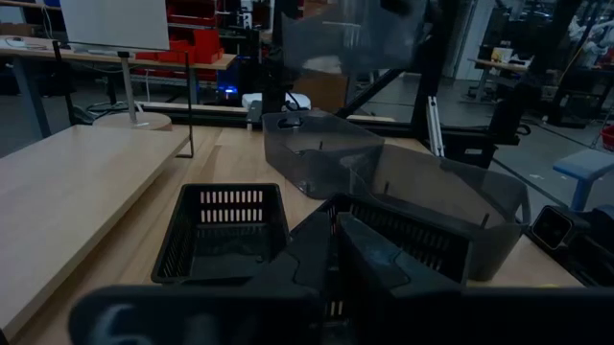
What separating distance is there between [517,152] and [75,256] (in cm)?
400.0

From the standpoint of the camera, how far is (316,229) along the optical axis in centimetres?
8.8

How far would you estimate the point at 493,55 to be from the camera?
3.865 m

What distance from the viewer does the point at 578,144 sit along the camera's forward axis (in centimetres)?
363.9

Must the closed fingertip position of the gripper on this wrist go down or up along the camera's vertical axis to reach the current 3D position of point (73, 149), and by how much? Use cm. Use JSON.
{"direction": "up", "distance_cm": 5.9}

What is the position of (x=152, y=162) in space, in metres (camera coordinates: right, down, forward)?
(-0.230, -0.019, 0.451)

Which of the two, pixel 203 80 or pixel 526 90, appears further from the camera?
pixel 203 80

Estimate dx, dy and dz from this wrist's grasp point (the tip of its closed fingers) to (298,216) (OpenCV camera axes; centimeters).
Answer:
(-2.5, 3.6, 31.4)

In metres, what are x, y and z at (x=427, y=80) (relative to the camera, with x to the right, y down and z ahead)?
(0.277, -0.225, 0.728)

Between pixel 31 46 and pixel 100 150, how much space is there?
2928 mm

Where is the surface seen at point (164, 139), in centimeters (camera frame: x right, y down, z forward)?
(-25.0, -6.2, 53.4)

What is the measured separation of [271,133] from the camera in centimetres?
58.9

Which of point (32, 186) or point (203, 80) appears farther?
point (203, 80)

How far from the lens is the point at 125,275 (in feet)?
0.985

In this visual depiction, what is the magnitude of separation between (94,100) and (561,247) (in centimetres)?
404.0

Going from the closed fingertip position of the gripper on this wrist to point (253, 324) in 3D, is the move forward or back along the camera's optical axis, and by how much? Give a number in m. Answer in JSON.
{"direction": "back", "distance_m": 0.075}

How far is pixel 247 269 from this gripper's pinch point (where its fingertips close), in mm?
241

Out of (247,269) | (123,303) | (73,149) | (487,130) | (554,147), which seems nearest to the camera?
(123,303)

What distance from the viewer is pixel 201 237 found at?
365 millimetres

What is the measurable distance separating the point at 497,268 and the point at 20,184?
56.6 cm

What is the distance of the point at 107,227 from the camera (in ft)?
1.066

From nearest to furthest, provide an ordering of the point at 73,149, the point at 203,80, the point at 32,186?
1. the point at 32,186
2. the point at 73,149
3. the point at 203,80

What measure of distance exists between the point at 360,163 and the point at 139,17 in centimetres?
45.0

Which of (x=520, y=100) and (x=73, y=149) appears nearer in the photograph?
(x=73, y=149)

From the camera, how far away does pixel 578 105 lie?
3872 millimetres

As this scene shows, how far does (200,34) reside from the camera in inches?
85.47

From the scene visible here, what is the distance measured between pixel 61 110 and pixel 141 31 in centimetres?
354.9
